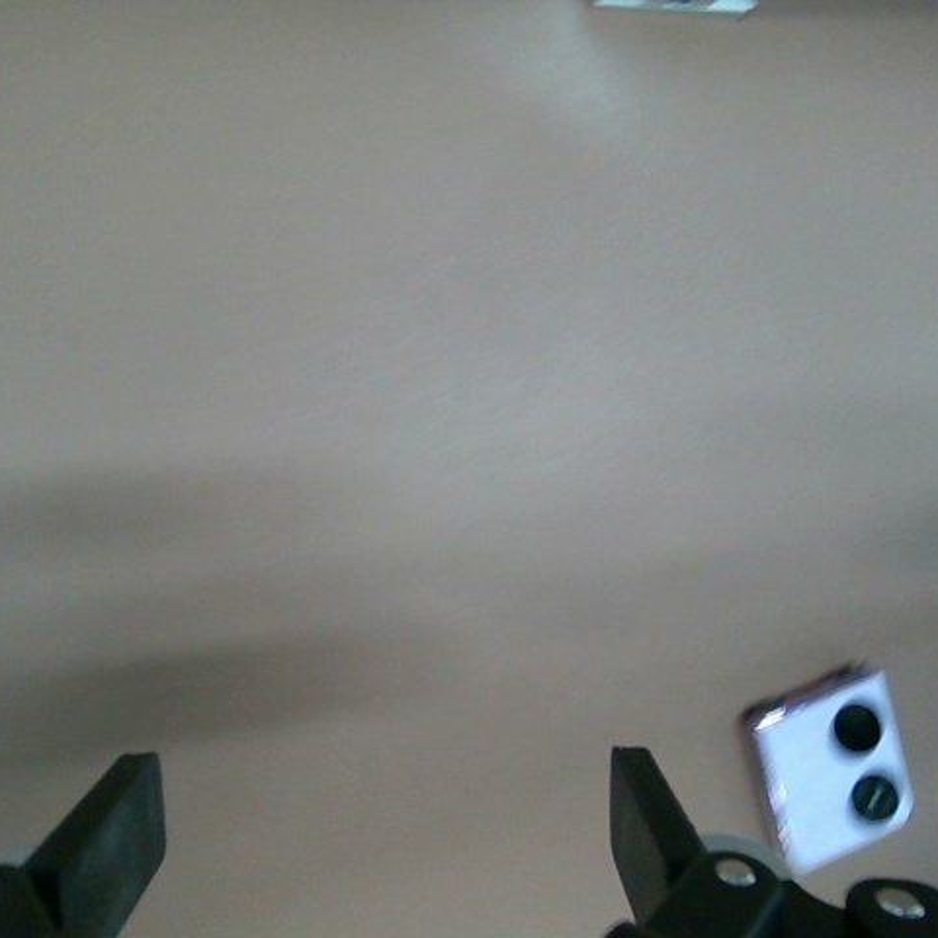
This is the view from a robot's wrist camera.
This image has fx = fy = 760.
**Question:** Can I get the width of the lavender phone?
**Answer:** 82 millimeters

**Question:** Guess how far the lavender phone is from the lens.
**Answer:** 391 millimeters

